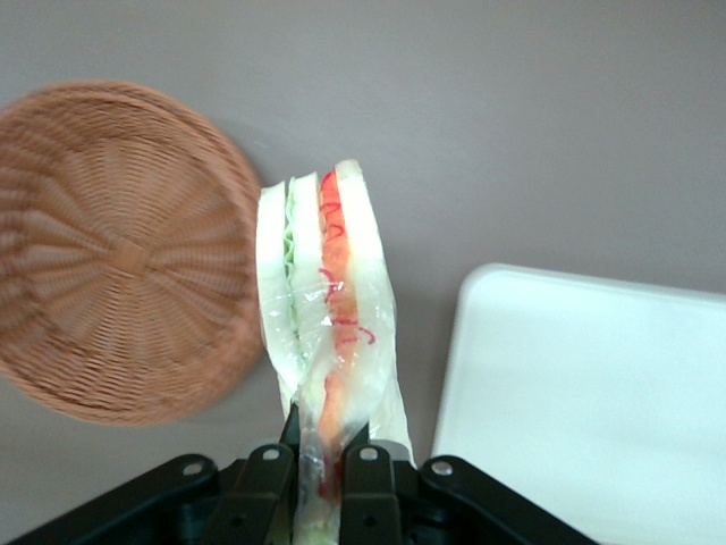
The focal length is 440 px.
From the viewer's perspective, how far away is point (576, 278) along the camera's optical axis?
41.6cm

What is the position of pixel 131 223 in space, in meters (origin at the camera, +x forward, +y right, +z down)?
(0.405, -0.217, -0.051)

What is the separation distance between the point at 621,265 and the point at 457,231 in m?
0.16

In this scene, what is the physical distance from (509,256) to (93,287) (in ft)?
1.29

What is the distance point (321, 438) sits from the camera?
13.2 centimetres

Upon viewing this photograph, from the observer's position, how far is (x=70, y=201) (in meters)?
0.40

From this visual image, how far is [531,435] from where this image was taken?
44.0cm

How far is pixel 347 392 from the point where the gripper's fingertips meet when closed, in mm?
25

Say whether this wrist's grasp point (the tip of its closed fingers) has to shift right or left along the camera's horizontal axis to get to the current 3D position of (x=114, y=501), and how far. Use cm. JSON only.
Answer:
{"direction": "left", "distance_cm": 4.4}

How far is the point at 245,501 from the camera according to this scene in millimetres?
92

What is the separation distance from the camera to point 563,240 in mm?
412

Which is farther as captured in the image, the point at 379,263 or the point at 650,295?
the point at 650,295

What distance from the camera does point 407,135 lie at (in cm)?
40.1

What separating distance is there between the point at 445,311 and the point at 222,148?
245 mm

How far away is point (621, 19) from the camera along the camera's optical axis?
38.2 centimetres

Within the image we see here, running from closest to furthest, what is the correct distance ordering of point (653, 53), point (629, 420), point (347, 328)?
point (347, 328), point (653, 53), point (629, 420)

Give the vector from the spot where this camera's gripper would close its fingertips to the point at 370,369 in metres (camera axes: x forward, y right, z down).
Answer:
(-0.014, 0.014, -0.022)

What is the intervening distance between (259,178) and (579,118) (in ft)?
0.97

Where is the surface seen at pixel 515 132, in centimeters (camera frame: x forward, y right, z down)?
(39.8, 13.6, -13.3)

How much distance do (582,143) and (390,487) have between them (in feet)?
1.29

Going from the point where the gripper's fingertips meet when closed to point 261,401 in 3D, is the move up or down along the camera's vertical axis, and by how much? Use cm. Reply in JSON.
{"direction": "down", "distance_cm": 7.1}

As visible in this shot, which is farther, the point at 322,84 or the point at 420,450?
the point at 420,450

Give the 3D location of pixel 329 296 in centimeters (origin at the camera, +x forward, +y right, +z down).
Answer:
(15.8, -1.3, 0.7)

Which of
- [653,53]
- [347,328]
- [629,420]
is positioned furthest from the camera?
[629,420]

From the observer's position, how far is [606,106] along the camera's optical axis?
39.3 centimetres

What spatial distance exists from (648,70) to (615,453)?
1.195 feet

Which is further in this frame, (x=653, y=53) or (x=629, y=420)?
(x=629, y=420)
